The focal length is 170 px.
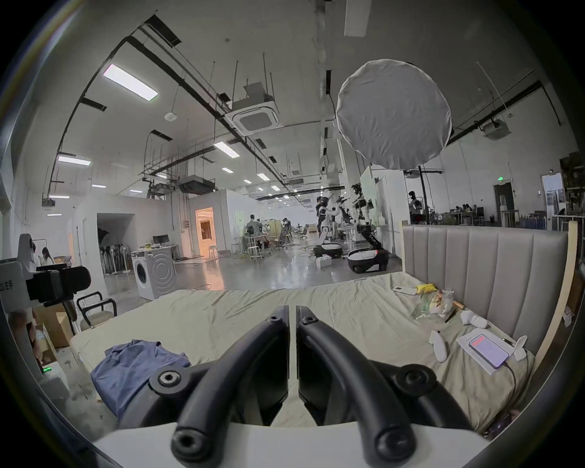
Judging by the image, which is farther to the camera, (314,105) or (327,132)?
(327,132)

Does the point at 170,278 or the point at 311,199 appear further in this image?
the point at 311,199

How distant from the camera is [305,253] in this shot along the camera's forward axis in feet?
18.628

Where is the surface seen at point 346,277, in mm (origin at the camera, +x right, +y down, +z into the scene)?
(886, 713, 2685)

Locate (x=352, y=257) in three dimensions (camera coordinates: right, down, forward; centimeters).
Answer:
(102.3, 39.2, 283.8)

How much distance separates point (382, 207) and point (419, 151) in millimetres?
3210

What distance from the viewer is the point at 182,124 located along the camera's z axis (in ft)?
15.397

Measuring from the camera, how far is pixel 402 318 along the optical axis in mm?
573

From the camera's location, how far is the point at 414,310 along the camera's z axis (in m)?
0.590

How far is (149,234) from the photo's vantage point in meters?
5.626

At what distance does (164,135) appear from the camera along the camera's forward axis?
490.9 centimetres

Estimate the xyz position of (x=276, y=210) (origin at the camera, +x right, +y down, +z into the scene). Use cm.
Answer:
(-73.3, -106.1, 774.1)

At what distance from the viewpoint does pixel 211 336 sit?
62.2 cm

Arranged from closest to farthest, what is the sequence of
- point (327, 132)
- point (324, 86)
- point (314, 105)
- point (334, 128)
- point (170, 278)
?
point (170, 278)
point (324, 86)
point (314, 105)
point (334, 128)
point (327, 132)

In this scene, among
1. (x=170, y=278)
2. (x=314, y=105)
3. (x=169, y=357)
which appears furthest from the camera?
(x=314, y=105)

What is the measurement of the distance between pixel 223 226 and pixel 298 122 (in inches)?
214.38

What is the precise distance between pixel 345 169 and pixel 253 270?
4.646 meters

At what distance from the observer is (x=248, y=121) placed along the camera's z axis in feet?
10.124

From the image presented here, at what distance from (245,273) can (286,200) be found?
4.693 m

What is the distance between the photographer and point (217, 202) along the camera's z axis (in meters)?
7.225

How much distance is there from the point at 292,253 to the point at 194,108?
604.0 cm

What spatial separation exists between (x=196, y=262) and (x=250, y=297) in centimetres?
603.1

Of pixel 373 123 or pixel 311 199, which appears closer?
pixel 373 123
